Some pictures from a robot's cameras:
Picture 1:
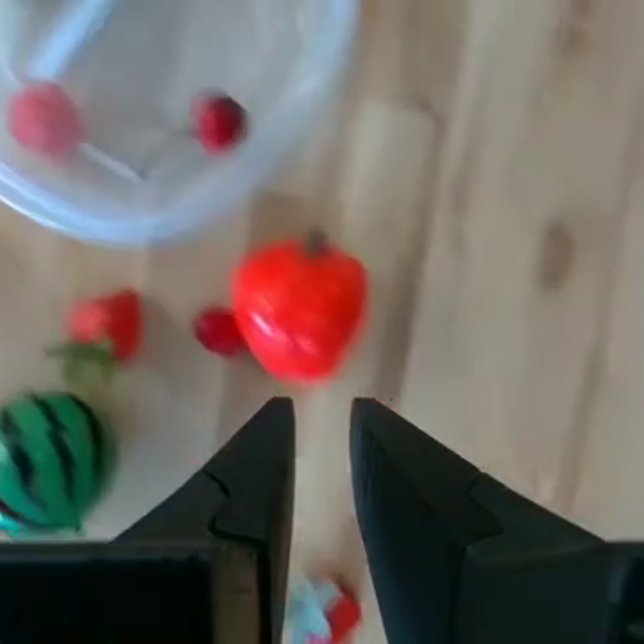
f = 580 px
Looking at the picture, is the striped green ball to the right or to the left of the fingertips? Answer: left
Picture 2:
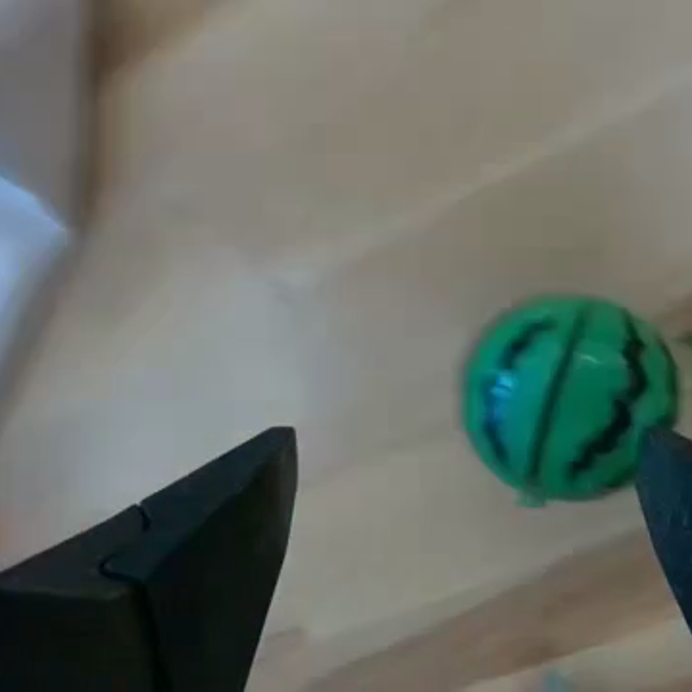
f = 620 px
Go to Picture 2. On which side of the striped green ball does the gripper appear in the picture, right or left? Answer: left
